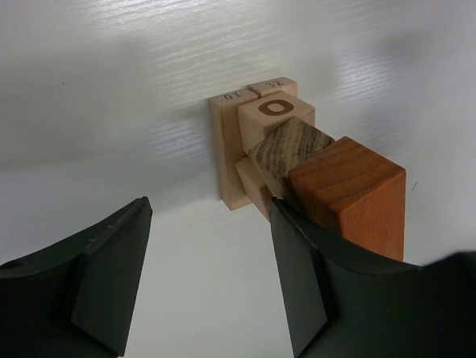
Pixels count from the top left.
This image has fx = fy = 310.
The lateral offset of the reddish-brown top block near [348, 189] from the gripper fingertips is 5 centimeters right.
